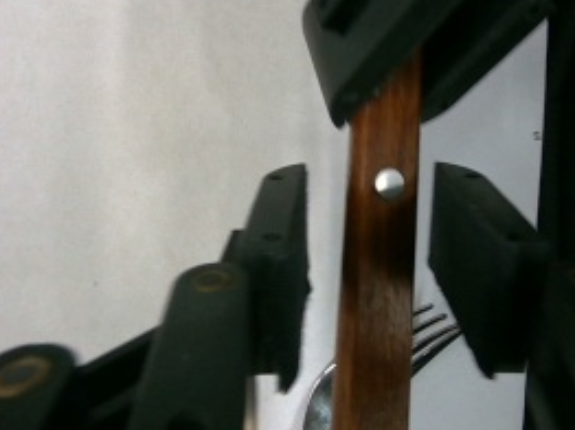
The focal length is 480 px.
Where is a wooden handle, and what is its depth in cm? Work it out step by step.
Position in the image: (378, 273)
Opposite edges: (346, 242), (414, 244)
Apparent size = √((414 − 346)² + (244 − 242)²) = 68 px
True size ≈ 1.2 cm
Distance from the camera = focal length × true size ÷ apparent size = 480 × 1.2 ÷ 68 = 8.5 cm
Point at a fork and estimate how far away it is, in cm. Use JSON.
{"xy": [429, 343], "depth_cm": 15.9}
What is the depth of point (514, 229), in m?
0.075
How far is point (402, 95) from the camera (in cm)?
8.7
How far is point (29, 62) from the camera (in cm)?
14.3
